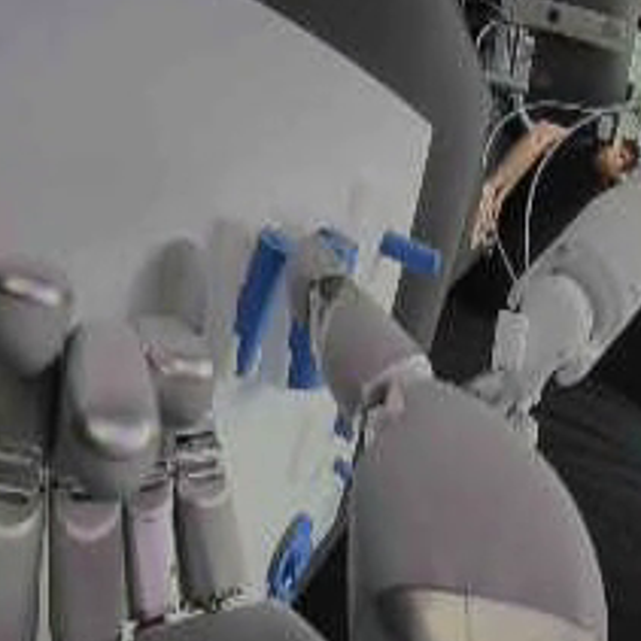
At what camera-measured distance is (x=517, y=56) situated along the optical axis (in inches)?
48.31

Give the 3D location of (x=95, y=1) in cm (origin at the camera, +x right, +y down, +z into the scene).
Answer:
(-5.6, -6.9, 8.5)

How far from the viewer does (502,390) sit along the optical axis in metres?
0.437

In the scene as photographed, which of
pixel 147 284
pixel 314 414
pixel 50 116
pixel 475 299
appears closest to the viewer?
pixel 50 116

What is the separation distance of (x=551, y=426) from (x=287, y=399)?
2035 mm

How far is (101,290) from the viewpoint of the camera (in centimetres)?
11.3

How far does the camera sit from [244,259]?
0.169 metres

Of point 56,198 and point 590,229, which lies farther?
point 590,229

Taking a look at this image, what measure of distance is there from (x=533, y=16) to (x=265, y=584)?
1362 mm

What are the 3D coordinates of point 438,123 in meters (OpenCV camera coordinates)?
(0.118, -0.154, 0.383)

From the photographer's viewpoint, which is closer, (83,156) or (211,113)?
(83,156)

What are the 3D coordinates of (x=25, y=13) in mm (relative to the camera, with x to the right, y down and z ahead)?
(-66, -61, 71)

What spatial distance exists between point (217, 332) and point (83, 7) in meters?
0.110

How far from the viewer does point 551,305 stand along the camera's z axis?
15.98 inches

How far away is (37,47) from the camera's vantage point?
76 millimetres

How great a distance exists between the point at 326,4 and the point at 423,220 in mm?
273

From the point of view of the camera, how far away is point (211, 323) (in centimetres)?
16.1

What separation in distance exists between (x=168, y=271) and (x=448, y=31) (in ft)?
1.104

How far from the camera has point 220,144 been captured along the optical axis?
139mm

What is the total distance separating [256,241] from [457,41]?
1.092ft

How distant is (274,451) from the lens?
25.0 cm

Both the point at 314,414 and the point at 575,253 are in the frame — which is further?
the point at 575,253

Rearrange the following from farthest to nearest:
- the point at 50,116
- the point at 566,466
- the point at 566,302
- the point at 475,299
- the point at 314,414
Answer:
the point at 475,299
the point at 566,466
the point at 566,302
the point at 314,414
the point at 50,116
